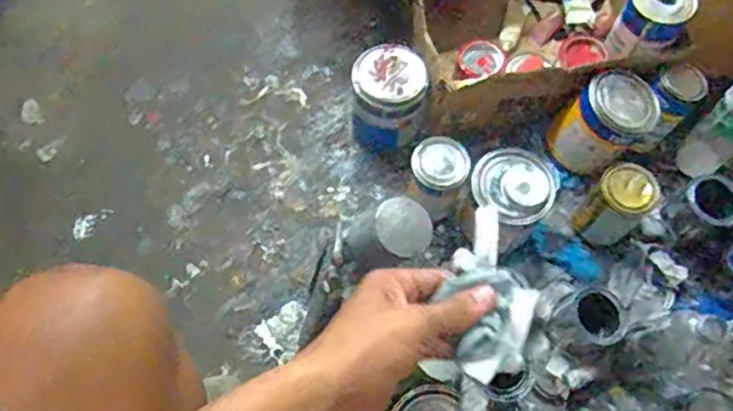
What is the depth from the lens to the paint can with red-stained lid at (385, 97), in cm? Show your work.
Edge pixels: (390, 43), (390, 150)
Real size across the line of sight: about 15.6 cm
Size in pixels = 150 - 43 = 107 px
Focal length: about 630 px
Distance from the camera = focal length * real size / size in pixels = 630 * 15.6 / 107 = 91.9 cm
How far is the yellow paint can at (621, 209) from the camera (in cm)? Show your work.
Edge pixels: (581, 238), (649, 170)
Real size across the line of sight: about 13.0 cm
Size in pixels = sqrt((649 - 581)^2 + (238 - 170)^2) = 96 px
Distance from the camera = focal length * real size / size in pixels = 630 * 13.0 / 96 = 85.3 cm
